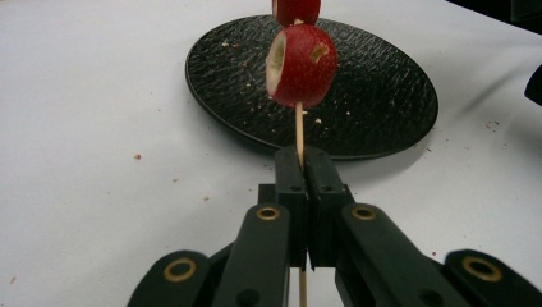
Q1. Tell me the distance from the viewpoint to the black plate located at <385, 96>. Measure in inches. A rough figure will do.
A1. Approximately 9 inches.

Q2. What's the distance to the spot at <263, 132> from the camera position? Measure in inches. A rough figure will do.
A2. 7 inches or so.

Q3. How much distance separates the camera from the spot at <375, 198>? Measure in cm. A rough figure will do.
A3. It's roughly 18 centimeters from the lens.

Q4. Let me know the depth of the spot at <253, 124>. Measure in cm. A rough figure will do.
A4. Depth: 18 centimeters.

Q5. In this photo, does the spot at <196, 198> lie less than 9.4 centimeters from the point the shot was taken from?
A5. No

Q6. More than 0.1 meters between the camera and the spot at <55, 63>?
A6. Yes

